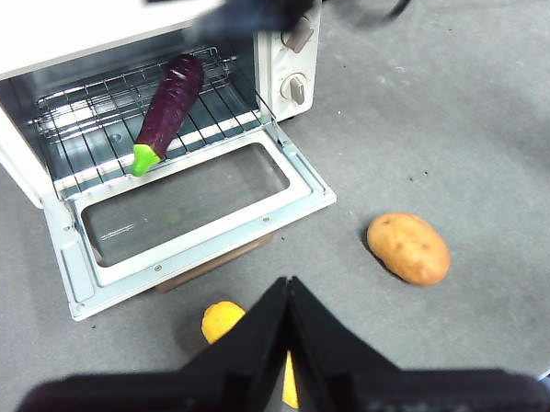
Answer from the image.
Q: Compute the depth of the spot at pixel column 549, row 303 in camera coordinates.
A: 44.8 cm
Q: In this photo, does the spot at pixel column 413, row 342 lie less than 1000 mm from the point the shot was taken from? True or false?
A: True
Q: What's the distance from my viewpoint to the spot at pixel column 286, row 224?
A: 50.5 cm
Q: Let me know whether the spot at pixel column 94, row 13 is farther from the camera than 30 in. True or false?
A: False
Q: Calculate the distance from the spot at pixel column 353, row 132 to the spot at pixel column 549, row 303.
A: 31.6 cm
